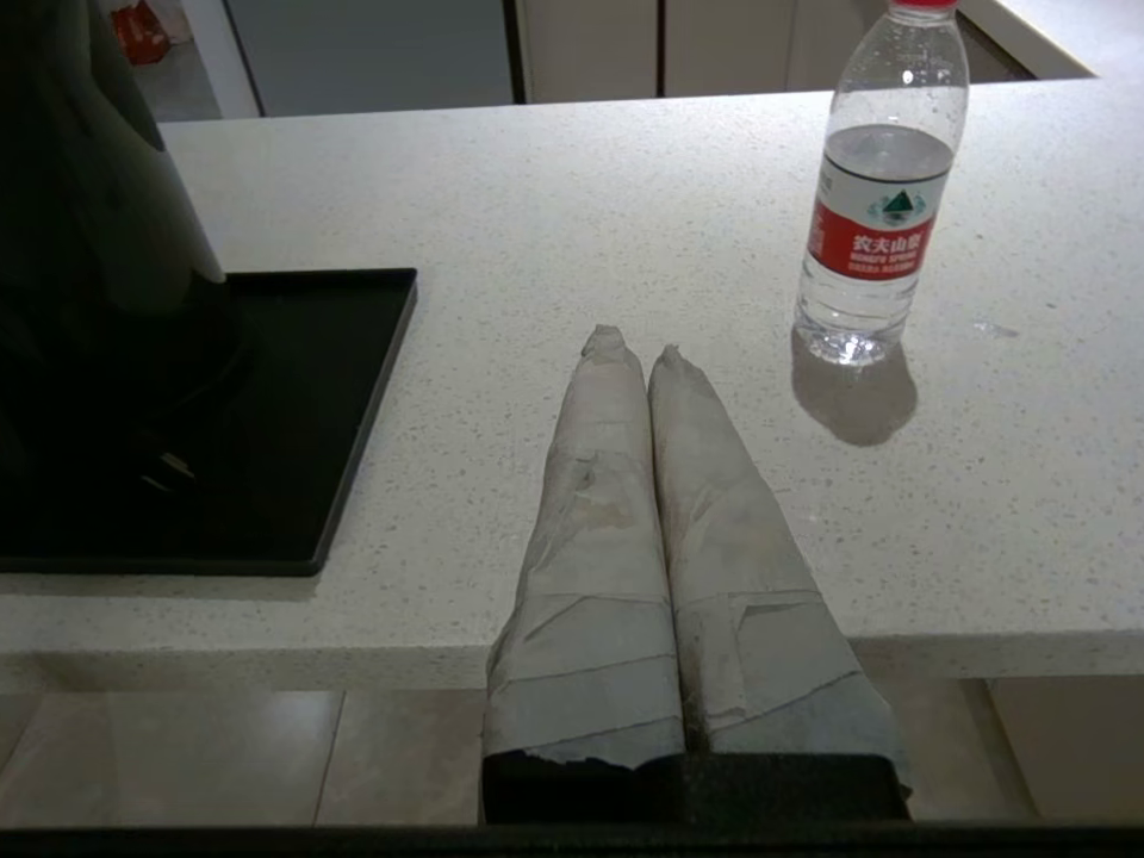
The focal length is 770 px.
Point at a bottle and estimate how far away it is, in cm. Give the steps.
Location: (901, 93)
Endpoints: (821, 168), (942, 190)
Size in pixels = √((942 − 821)² + (190 − 168)²) = 123 px
Actual size ≈ 5.7 cm
Depth = focal length × actual size / size in pixels = 770 × 5.7 / 123 = 35.7 cm
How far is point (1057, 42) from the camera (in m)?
0.739
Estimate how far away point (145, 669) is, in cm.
34.0
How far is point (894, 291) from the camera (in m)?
0.398
